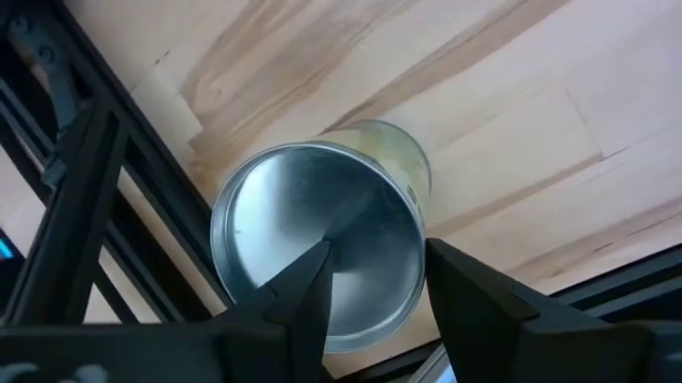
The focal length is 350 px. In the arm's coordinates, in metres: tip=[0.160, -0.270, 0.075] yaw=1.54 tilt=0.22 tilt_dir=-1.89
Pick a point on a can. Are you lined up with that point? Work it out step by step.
Can: pixel (335, 187)
Where the gripper would land: (376, 255)
Gap right in the image ≈ -0.012 m
Gap up in the image ≈ 0.024 m
Image right, in the arm's axes = (cos(yaw), sin(yaw)) = (cos(1.54), sin(1.54)) = (0.031, 1.000)
Image up, in the arm's axes = (-sin(yaw), cos(yaw)) = (-1.000, 0.031)
Move = gap right * image right + gap up * image up = -0.012 * (0.031, 1.000) + 0.024 * (-1.000, 0.031) = (-0.024, -0.011) m
Target = tip + move = (0.160, -0.270) + (-0.024, -0.011) = (0.136, -0.281) m
Length of the move = sqrt((-0.024)^2 + (-0.011)^2) = 0.026 m
Lined up (within 0.02 m)? 0.026 >= 0.02, so no
